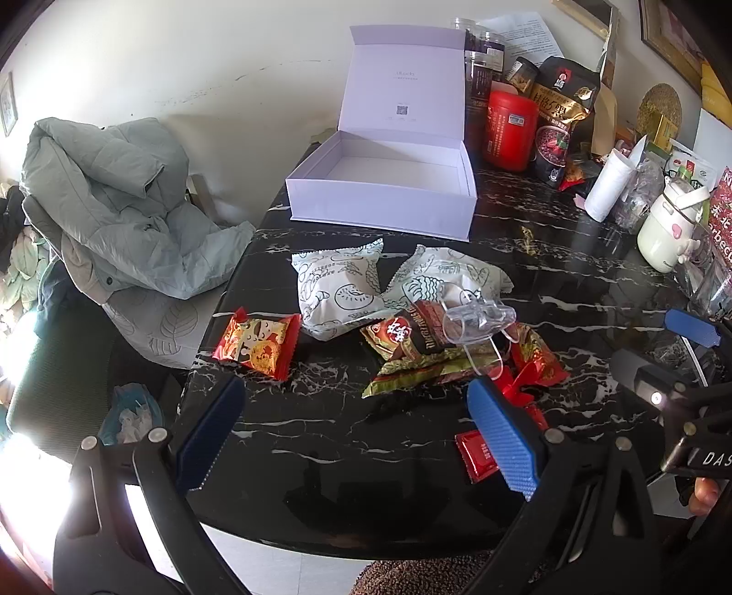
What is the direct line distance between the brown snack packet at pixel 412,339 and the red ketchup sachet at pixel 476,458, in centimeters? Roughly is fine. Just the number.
10
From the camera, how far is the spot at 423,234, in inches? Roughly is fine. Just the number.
13
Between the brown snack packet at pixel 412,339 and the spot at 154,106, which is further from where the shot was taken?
spot at 154,106
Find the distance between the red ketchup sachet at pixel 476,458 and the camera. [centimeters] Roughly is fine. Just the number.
15
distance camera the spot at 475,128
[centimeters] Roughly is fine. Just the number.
45
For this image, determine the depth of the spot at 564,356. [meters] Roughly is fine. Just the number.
0.20
